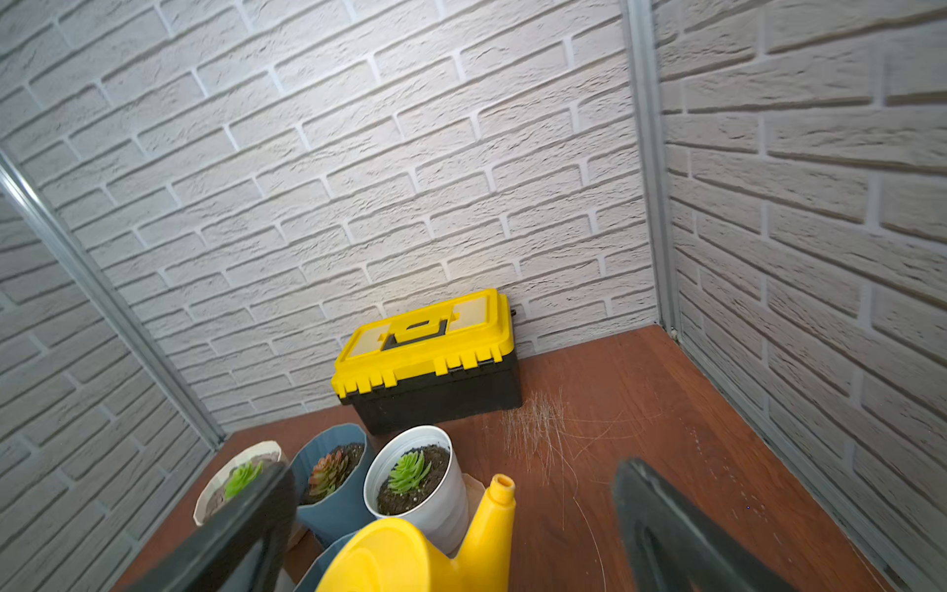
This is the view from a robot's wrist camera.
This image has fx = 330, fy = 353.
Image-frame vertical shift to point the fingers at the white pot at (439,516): Down.
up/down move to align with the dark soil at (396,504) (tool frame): 13.6 in down.
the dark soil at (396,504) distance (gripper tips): 16.4 in.
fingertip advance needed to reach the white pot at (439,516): 7.2 in.
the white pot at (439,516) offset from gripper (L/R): 0.9 in left.
